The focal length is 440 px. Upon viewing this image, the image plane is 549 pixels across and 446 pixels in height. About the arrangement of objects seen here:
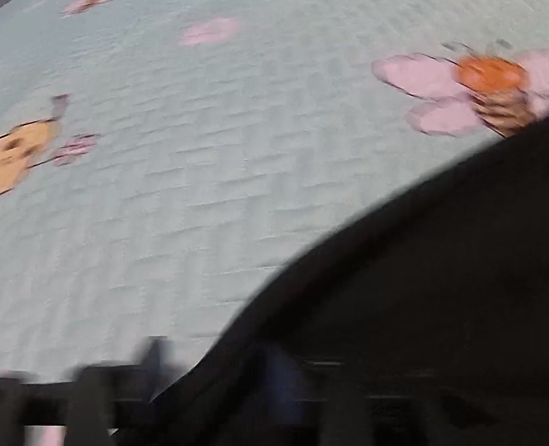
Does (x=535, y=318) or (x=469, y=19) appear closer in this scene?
(x=535, y=318)

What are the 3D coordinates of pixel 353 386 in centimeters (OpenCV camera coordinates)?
(1.8, 3.5, 8.9)

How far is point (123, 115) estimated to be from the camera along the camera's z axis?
0.958 feet

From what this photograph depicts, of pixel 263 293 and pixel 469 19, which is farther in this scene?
pixel 469 19

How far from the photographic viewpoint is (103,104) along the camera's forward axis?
31.1 centimetres

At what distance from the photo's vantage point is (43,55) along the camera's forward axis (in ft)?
1.439

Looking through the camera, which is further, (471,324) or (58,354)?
(58,354)

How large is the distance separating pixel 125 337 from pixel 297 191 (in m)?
0.103

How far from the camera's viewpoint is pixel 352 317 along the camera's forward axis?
0.143 meters

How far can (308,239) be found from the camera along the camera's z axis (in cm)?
18.8

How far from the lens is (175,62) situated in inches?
13.06

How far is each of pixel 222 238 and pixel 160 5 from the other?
0.371 metres

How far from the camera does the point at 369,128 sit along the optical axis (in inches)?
9.04

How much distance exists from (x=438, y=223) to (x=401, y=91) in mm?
120

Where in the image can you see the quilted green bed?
(223, 206)

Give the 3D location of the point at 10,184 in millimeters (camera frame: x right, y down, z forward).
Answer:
(-186, -30, 269)

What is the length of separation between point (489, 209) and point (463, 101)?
103 mm

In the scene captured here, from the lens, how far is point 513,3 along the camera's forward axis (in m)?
0.311
